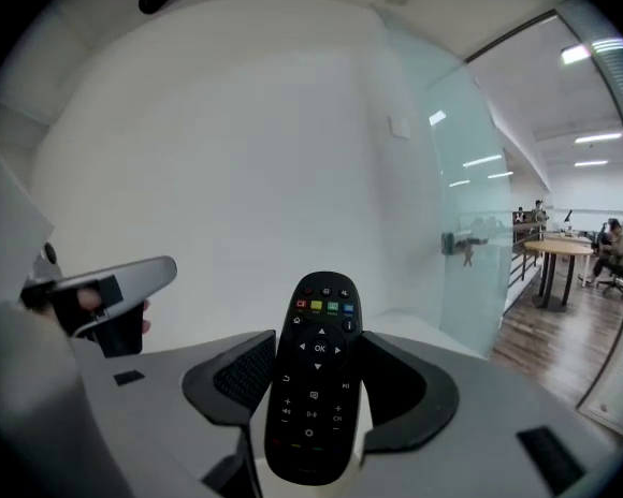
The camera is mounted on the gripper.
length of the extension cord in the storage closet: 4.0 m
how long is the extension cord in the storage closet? the extension cord is 4.0 m long.
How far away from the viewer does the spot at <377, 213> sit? 20.0 inches
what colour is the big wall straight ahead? the wall is white.
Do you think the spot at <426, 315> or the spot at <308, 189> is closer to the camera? the spot at <308, 189>
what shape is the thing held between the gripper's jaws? it's long and narrow with rounded ends.
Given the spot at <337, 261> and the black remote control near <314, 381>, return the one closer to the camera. the black remote control near <314, 381>
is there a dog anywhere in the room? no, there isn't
